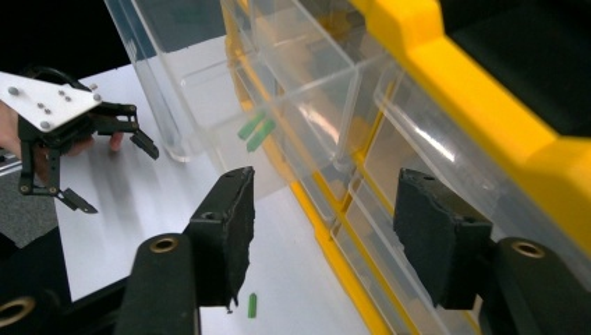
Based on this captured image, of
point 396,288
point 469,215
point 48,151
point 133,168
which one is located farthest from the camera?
point 133,168

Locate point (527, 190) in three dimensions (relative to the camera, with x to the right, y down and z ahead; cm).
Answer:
(6.9, 0.7, 8.9)

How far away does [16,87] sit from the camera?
10.74 inches

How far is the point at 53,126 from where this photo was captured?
0.950 feet

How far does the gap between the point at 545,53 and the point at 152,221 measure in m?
0.41

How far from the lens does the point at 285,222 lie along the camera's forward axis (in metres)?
0.40

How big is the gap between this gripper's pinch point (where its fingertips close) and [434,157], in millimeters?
48

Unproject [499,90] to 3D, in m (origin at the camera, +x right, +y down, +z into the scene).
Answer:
(0.067, -0.025, 0.098)

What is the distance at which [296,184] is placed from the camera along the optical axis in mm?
396

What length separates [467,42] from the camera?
0.11 m

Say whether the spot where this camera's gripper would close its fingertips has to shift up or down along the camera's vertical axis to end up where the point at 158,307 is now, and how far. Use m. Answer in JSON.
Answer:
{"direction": "down", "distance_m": 0.017}

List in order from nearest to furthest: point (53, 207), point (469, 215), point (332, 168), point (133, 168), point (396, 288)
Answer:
point (469, 215)
point (396, 288)
point (332, 168)
point (133, 168)
point (53, 207)

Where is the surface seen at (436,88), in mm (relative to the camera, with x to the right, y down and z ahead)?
(49, -27, 104)

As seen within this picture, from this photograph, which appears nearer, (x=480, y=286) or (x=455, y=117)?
(x=480, y=286)

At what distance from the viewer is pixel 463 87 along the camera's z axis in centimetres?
9.9

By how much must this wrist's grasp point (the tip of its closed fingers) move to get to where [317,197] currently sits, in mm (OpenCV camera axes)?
(13, 23, 187)

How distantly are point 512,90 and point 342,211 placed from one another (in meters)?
0.18

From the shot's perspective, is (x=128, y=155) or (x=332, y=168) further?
(x=128, y=155)

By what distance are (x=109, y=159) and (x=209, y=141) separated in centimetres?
39.9

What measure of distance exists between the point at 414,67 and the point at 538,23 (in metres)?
0.06

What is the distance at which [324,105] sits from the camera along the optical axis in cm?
13.0

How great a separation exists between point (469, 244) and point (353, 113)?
0.293ft

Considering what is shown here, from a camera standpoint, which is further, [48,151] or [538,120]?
[48,151]

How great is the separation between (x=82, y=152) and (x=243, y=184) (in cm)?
45.9

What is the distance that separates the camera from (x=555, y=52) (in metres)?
0.11

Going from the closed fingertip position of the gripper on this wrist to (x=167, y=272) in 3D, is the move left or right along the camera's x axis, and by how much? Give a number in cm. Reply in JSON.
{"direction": "left", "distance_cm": 3.3}

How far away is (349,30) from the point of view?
0.837 feet
